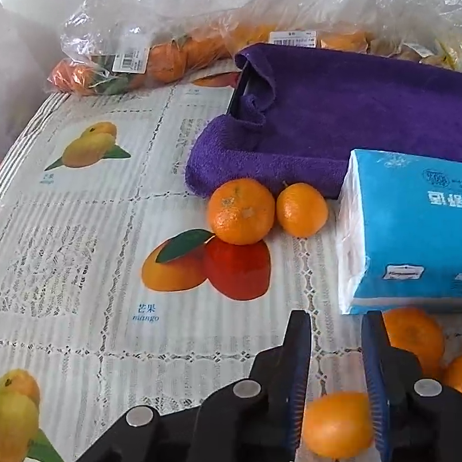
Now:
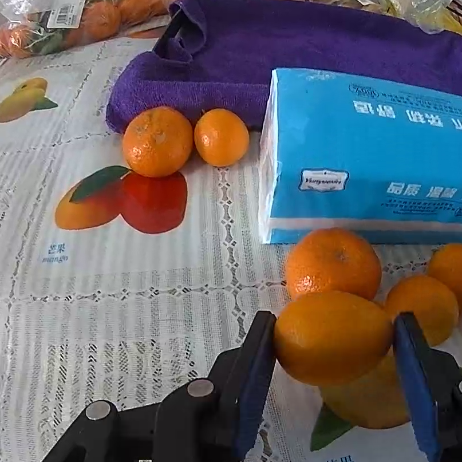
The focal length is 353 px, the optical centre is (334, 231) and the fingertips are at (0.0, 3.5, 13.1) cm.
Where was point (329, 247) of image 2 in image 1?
[404, 326]
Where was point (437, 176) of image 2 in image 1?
out of view
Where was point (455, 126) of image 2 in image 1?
out of view
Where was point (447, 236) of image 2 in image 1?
out of view
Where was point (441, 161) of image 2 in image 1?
out of view
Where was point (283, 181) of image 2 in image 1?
[369, 273]
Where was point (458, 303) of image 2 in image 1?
out of view
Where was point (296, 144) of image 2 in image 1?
[381, 239]
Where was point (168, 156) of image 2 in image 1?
[254, 228]
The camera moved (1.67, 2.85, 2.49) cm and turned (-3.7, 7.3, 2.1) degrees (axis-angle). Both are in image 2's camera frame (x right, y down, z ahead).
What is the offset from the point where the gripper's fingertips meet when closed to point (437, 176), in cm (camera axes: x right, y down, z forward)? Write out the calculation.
Same point in image 1: out of view, so can't triangulate
Depth ≈ 15.4 cm
Right of the camera ≈ 4.7 cm
Down from the camera ≈ -2.5 cm
Offset = (right, down, depth) - fingertips = (4.7, -2.5, 15.4) - (0.0, 3.5, 13.1) = (4.7, -6.0, 2.3) cm
Between the fingers? no
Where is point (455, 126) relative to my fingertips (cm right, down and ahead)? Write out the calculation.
Same point in image 1: out of view, so can't triangulate
Depth ≈ 17.8 cm
Right of the camera ≈ 6.6 cm
Down from the camera ≈ -5.8 cm
Offset = (right, down, depth) - fingertips = (6.6, -5.8, 17.8) - (0.0, 3.5, 13.1) = (6.6, -9.3, 4.7) cm
Between the fingers? no
